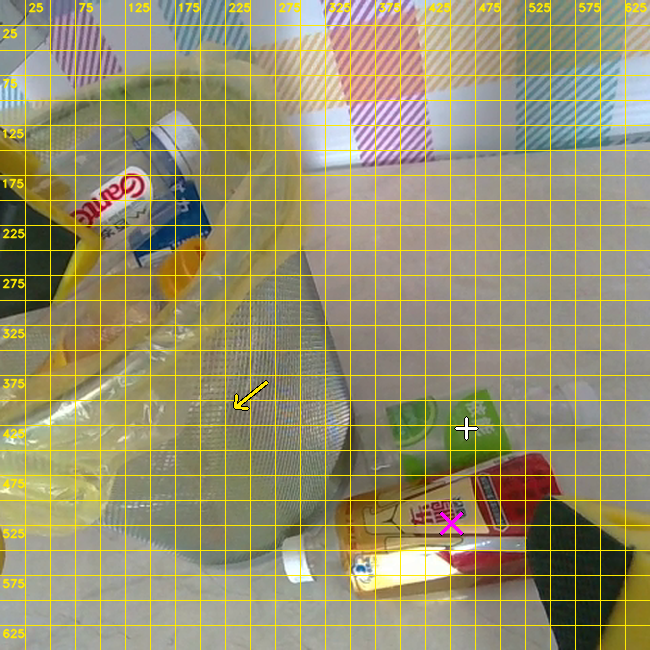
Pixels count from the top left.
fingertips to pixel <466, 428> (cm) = 30.2
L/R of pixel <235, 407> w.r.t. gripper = left
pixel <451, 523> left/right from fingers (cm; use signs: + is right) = +11.5
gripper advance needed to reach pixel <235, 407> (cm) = 14.6
